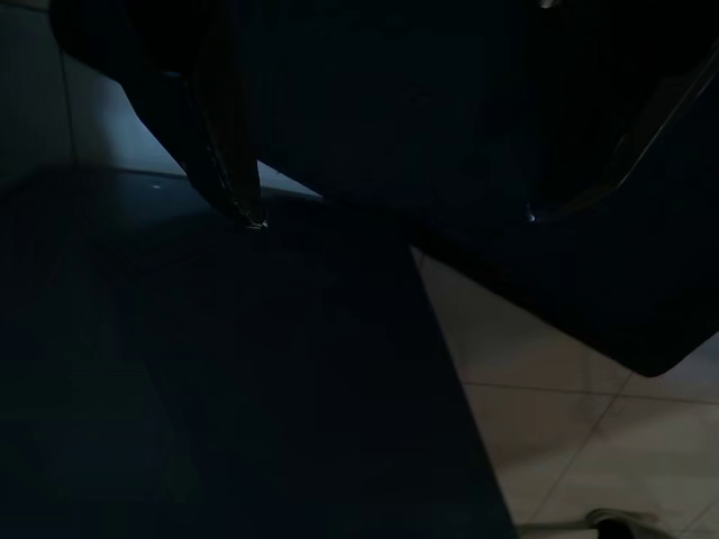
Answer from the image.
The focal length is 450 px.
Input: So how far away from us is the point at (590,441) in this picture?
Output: roughly 120.6 cm
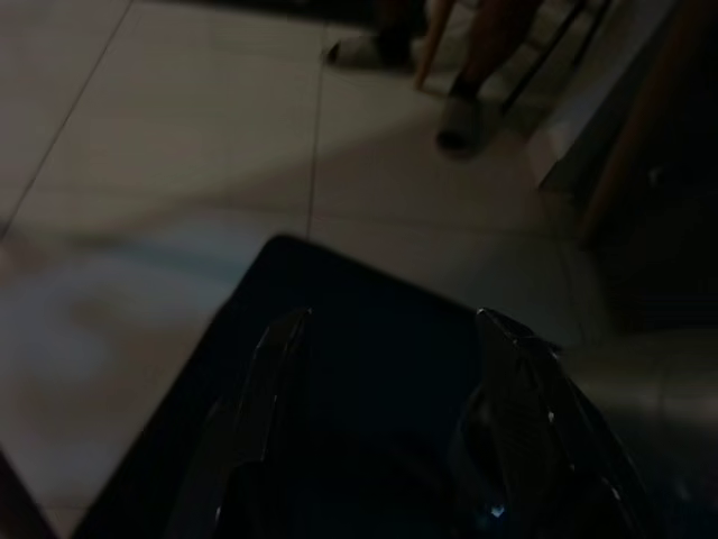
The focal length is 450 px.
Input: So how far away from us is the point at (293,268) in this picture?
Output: roughly 88.9 cm
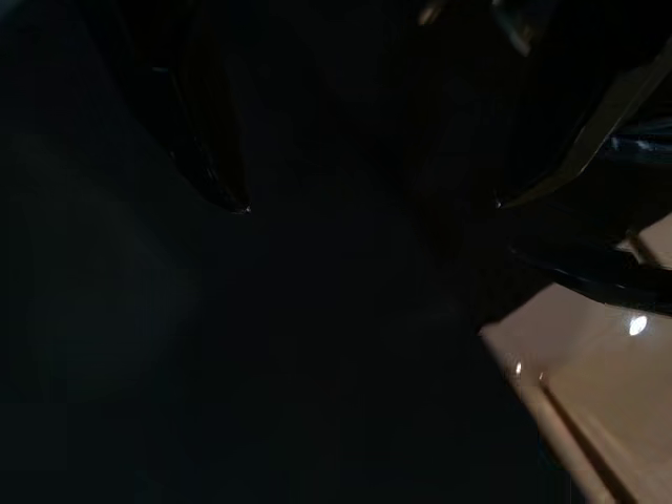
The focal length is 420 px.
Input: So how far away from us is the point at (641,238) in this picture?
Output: roughly 95.6 cm
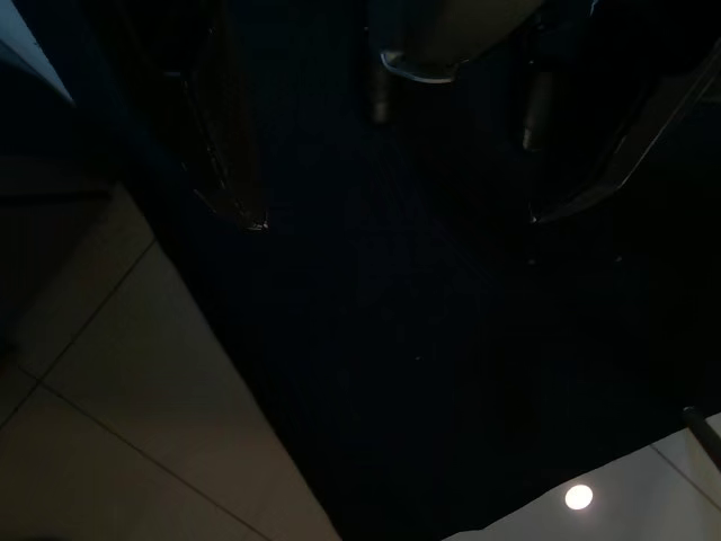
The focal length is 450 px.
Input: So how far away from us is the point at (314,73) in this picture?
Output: roughly 62.4 cm
